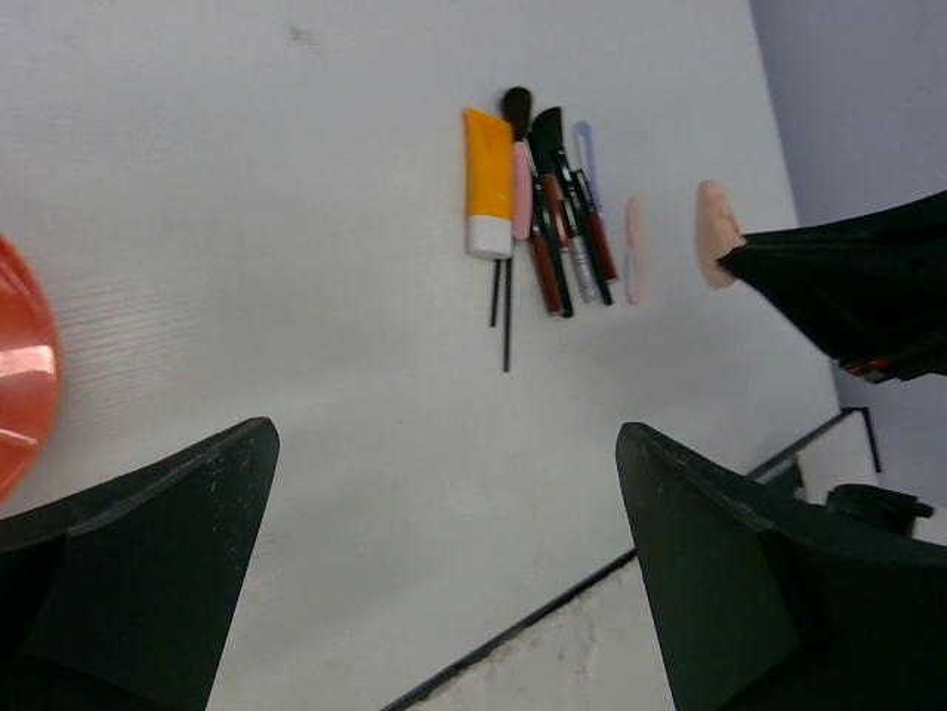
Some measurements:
What forward advance puts the fingertips level with the orange-white tube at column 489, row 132? Tell me briefly. Answer: Roughly 13.3 in.
side-to-side offset of the orange-white tube from fingertips
Tell me briefly. Answer: Maybe 0.8 in to the right.
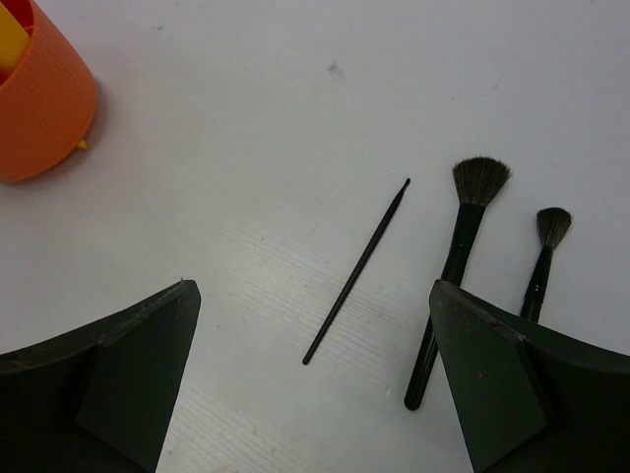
What forward advance puts the fingertips level with the thin black stick at column 395, row 204? Tell me briefly. Answer: Roughly 5.2 in.
side-to-side offset of the thin black stick at column 395, row 204 from fingertips
Tell me briefly. Answer: Maybe 2.5 in to the right.
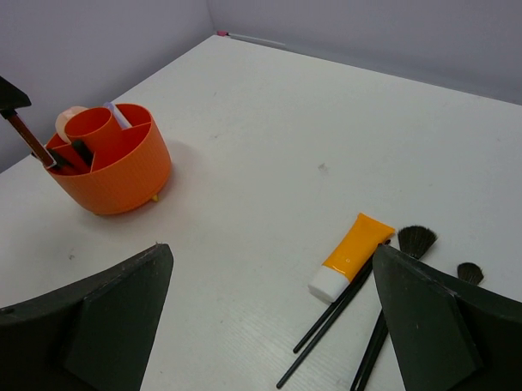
What forward advance puts the fingertips level with the orange-white tube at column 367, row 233? Tell me briefly. Answer: Roughly 5.6 in.
side-to-side offset of the orange-white tube from fingertips
Tell me briefly. Answer: Maybe 4.3 in to the right.
